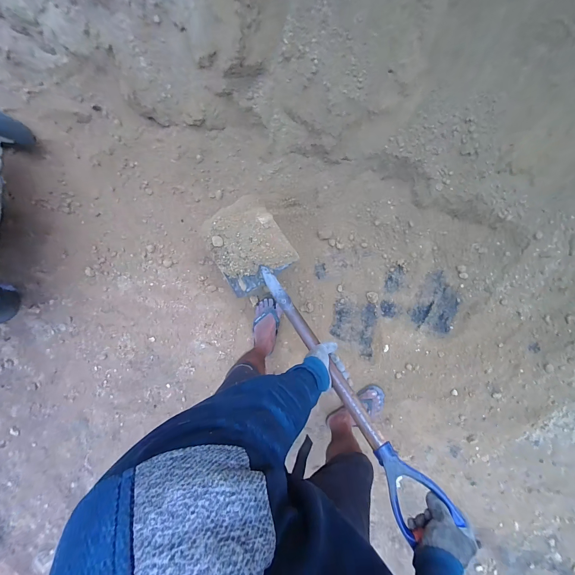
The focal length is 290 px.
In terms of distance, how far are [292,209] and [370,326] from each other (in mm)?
553

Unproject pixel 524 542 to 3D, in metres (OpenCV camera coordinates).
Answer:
(0.904, 0.973, 1.100)

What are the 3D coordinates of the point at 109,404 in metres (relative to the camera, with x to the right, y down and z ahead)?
(-0.744, 0.488, 1.203)

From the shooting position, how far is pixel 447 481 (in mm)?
1115

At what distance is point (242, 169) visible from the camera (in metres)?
1.07

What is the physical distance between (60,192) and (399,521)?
1504mm

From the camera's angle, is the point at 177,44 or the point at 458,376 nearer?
the point at 177,44

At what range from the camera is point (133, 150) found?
1136 millimetres

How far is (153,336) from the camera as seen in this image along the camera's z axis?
121.5cm

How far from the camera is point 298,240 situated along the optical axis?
111.7cm

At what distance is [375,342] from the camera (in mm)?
1151

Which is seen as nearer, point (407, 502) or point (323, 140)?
point (323, 140)

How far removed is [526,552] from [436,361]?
2.591 feet

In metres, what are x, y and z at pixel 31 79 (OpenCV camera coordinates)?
(-0.979, -0.795, 1.103)

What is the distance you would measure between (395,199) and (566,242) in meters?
0.56

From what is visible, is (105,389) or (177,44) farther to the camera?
(105,389)

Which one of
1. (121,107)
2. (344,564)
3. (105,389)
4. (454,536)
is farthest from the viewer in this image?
(105,389)

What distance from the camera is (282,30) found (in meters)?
0.76

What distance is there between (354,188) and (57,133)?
3.725 feet

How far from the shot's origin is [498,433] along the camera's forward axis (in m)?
1.11

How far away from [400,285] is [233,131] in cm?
83.6

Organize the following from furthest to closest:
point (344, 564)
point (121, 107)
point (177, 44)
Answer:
point (121, 107) > point (177, 44) > point (344, 564)

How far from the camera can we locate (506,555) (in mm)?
1103
